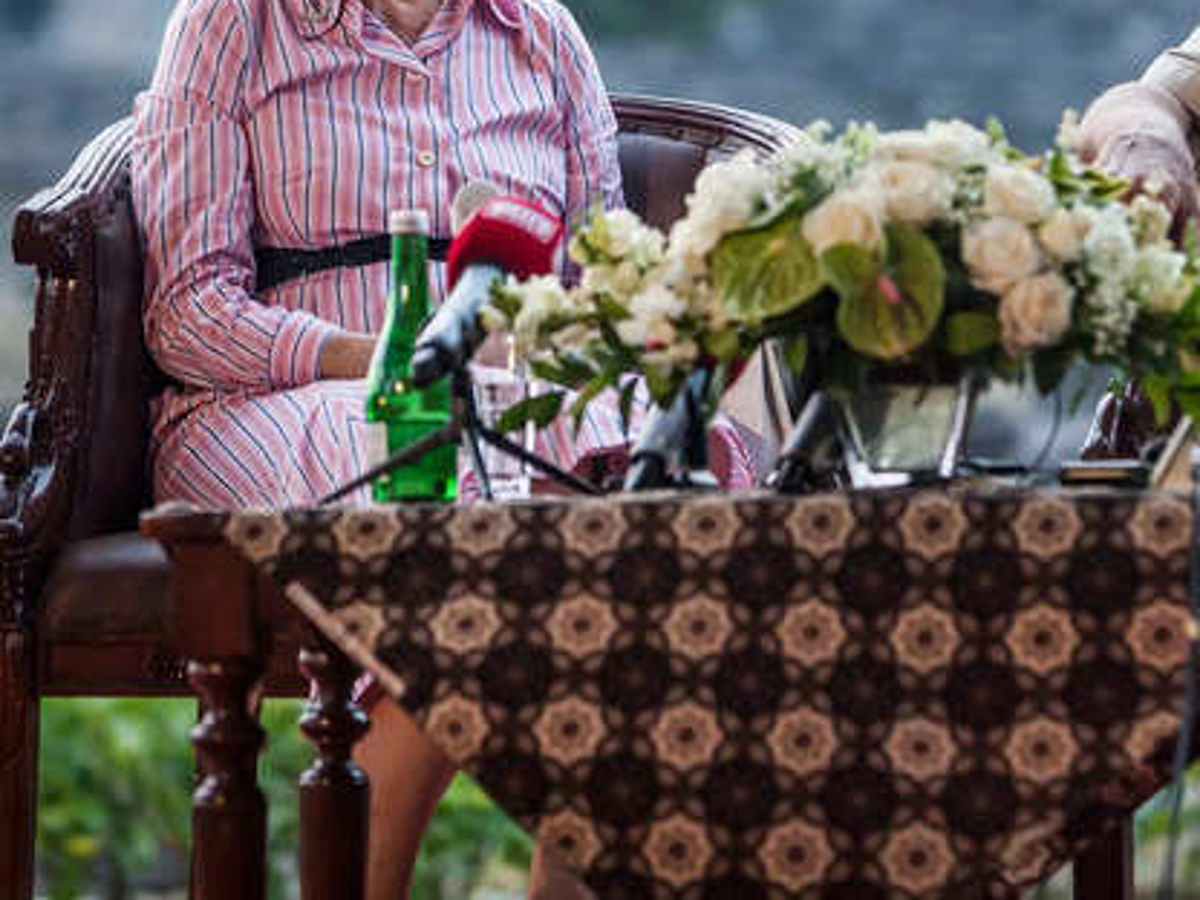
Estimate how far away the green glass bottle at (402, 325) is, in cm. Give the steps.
Edges: (396, 210), (417, 503)
Real size parallel to the image plane ≈ 25.7 cm
Apparent size = √((417 - 396)² + (503 - 210)²) = 294 px
Focal length ≈ 6890 px
Distance from the camera = focal length · real size / apparent size = 6890 · 25.7 / 294 = 602.3 cm
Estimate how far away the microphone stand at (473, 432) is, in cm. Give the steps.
Edges: (318, 501), (594, 491)
Real size parallel to the image plane ≈ 22.8 cm
Apparent size = √((594 - 318)² + (501 - 491)²) = 276 px
Distance from the camera = focal length · real size / apparent size = 6890 · 22.8 / 276 = 569.2 cm
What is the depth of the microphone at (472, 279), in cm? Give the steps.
Edges: (493, 190), (428, 385)
Real size parallel to the image plane ≈ 17.7 cm
Apparent size = √((493 - 428)² + (385 - 190)²) = 206 px
Distance from the camera = focal length · real size / apparent size = 6890 · 17.7 / 206 = 592.0 cm
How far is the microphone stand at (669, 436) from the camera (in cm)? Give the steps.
Edges: (696, 366), (696, 486)
Real size parallel to the image plane ≈ 9.9 cm
Apparent size = 486 - 366 = 120 px
Distance from the camera = focal length · real size / apparent size = 6890 · 9.9 / 120 = 568.4 cm
